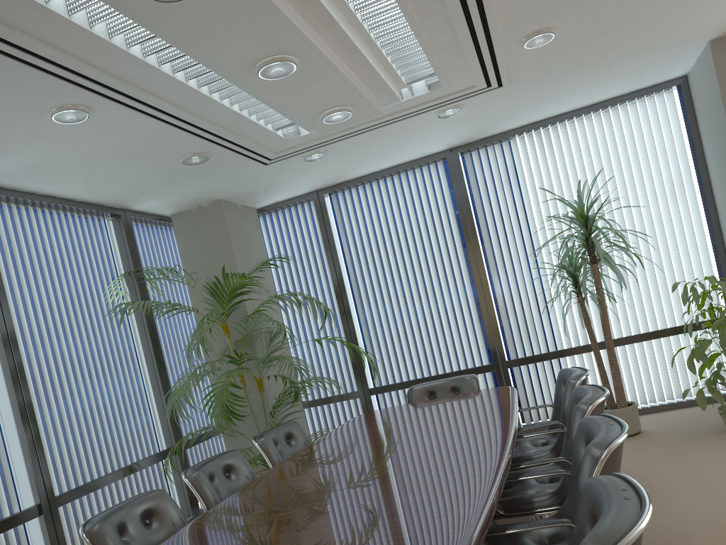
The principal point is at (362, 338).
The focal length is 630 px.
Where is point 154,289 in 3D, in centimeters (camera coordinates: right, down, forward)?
(-206, -49, 618)

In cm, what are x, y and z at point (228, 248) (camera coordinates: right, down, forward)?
(-136, -91, 631)

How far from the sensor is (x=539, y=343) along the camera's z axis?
6.49 meters

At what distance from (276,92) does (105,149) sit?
1476 mm

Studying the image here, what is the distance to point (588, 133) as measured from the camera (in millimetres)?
6162

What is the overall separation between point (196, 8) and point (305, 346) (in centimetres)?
486

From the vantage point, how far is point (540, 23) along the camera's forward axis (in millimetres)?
3883

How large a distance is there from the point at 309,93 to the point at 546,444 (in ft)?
9.05

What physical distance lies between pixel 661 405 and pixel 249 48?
16.6 feet

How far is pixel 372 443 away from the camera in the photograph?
383 centimetres

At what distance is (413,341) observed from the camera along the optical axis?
680cm

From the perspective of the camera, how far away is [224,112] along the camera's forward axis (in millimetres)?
4124

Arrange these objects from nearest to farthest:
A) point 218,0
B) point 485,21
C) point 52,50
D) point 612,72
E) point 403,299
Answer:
point 218,0 < point 52,50 < point 485,21 < point 612,72 < point 403,299

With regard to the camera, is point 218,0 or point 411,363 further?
point 411,363

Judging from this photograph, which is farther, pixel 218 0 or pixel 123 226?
pixel 123 226

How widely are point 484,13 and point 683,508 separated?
121 inches

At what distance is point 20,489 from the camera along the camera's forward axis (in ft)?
14.2

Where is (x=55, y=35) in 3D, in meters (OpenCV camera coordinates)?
(-1.38, -1.36, 2.81)

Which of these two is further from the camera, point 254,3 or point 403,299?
point 403,299

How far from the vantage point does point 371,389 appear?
692 centimetres

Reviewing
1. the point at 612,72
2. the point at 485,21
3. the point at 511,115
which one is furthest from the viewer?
the point at 511,115

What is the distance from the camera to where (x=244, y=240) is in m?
6.61

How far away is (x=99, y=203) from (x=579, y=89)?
170 inches
